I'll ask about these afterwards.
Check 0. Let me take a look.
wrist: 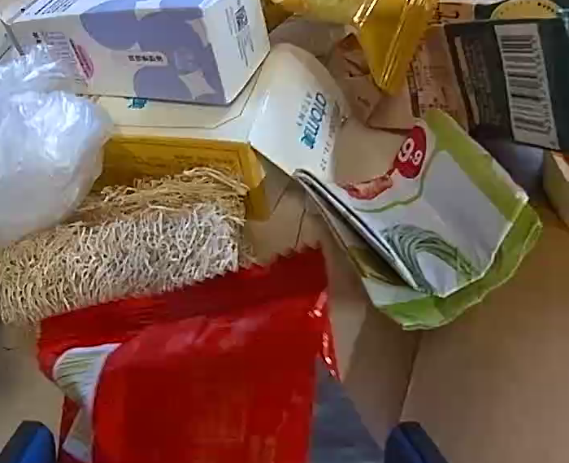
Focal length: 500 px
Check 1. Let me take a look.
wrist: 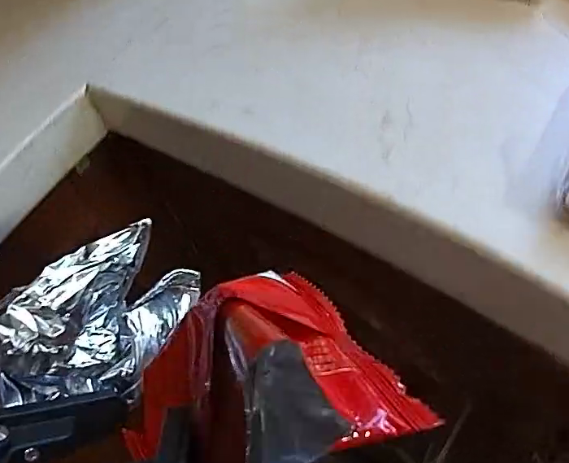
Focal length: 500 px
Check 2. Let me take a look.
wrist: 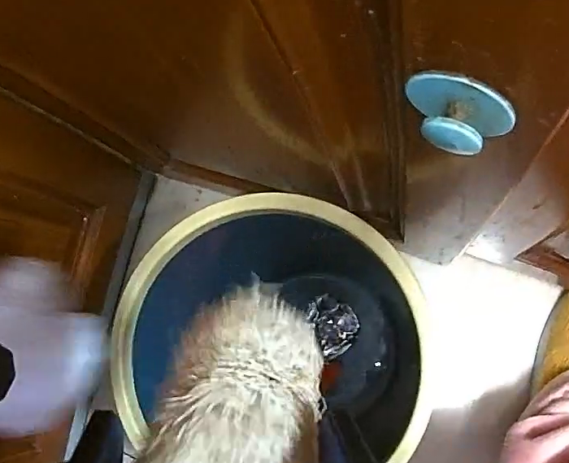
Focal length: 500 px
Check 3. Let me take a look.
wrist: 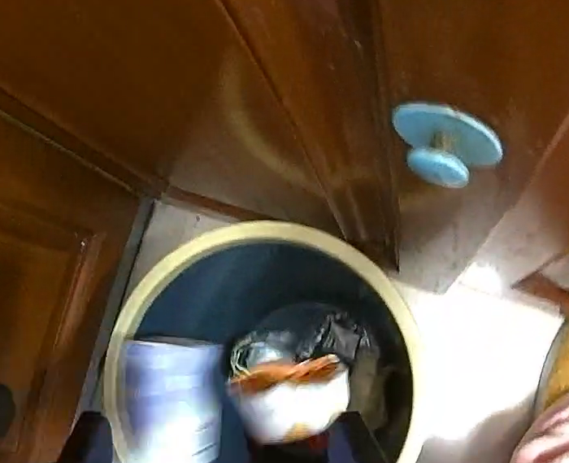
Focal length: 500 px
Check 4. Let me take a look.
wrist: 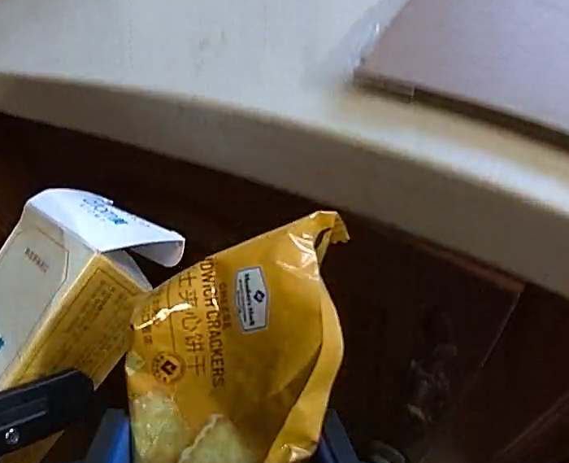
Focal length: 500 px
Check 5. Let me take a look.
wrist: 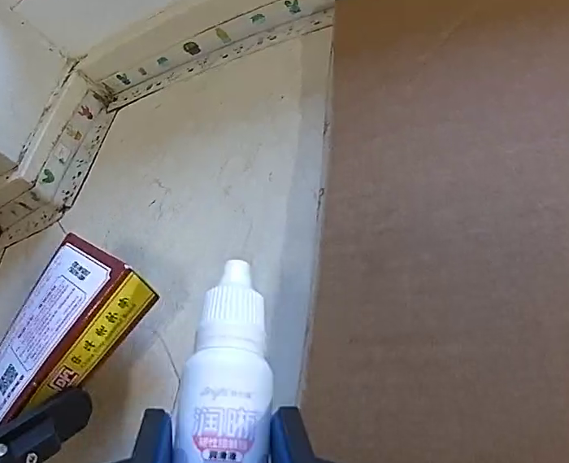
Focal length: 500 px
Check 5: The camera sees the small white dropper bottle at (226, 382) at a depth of four inches.
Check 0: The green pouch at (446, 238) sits six inches from the camera.
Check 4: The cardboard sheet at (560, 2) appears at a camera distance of eight inches.
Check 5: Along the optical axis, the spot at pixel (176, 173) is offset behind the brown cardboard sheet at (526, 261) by five inches.
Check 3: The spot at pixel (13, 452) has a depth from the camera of seventeen inches.
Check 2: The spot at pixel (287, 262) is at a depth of eighteen inches.
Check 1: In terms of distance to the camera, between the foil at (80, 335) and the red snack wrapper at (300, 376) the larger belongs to the foil.
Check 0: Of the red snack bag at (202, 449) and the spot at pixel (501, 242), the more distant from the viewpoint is the spot at pixel (501, 242).
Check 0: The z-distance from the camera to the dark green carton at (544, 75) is four inches.
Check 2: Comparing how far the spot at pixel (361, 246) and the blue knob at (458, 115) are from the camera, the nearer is the blue knob at (458, 115).
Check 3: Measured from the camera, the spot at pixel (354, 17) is four inches away.
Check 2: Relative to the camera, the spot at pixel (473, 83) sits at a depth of five inches.
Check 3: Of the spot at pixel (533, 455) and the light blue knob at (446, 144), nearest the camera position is the light blue knob at (446, 144).
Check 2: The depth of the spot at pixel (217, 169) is eighteen inches.
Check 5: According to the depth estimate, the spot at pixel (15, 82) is twelve inches from the camera.
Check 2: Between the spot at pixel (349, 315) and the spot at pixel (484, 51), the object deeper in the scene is the spot at pixel (349, 315).
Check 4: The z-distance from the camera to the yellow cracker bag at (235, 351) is four inches.
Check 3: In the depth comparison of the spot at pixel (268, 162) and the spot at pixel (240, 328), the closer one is the spot at pixel (268, 162).
